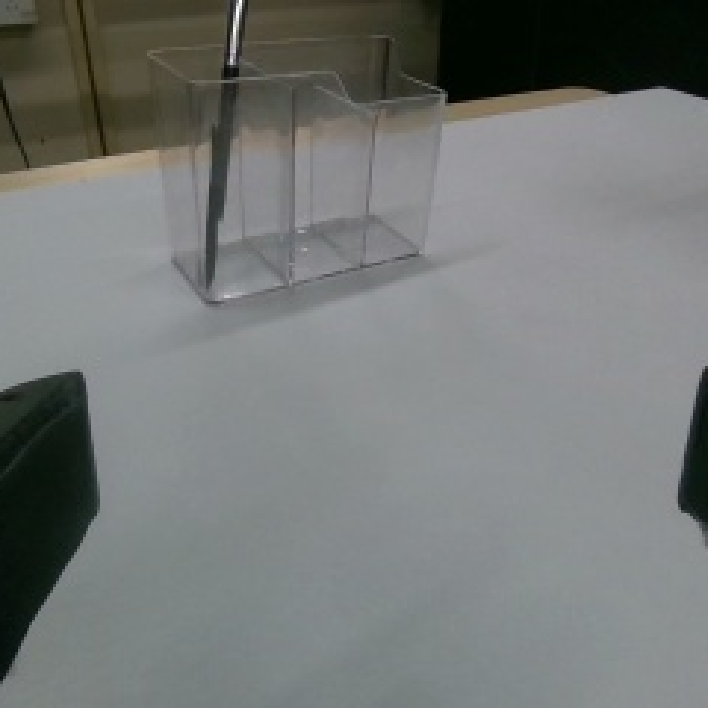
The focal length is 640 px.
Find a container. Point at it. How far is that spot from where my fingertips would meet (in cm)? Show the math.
Where the fingertips would meet: at (380, 396), depth ≈ 11.4 cm
Container: at (305, 163), depth ≈ 28.0 cm
Forward = object depth − fingertip depth = 28.0 − 11.4 = 16.6 cm
Right of the fingertips ≈ -1.9 cm
Down from the fingertips ≈ -9.1 cm
Total distance = √(forward² + right² + down²) = √(16.6² + (-1.9)² + (-9.1)²) = 19.0 cm
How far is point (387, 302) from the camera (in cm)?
30.9
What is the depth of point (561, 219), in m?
0.394
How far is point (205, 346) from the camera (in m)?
0.276
